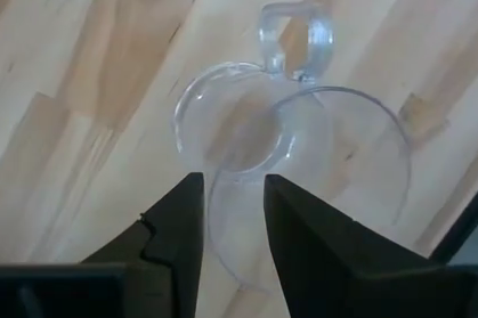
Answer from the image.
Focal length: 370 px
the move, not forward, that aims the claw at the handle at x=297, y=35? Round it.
Right: 4 cm, up: 3 cm.
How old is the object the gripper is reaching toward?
The photo can't show how old it is.
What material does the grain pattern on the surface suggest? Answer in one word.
Wood
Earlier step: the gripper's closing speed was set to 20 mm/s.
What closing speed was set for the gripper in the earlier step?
20 mm/s
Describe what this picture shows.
A black two-fingered gripper is positioned over a clear, see-through cup-like object with a handle on a light wooden surface.
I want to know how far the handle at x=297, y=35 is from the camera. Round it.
20 cm.
